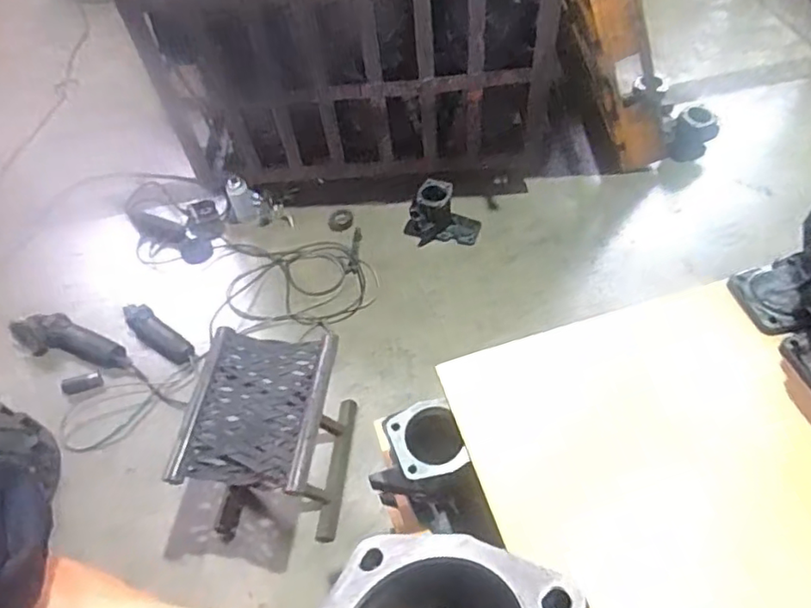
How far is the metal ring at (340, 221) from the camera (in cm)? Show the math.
Opposite edges: (327, 220), (353, 220)
Real span ≈ 7.8 cm
Span in pixels = 353 − 327 = 26 px
Focal length ≈ 600 px
Distance from the camera = focal length × real span / span in pixels = 600 × 7.8 / 26 = 180.0 cm
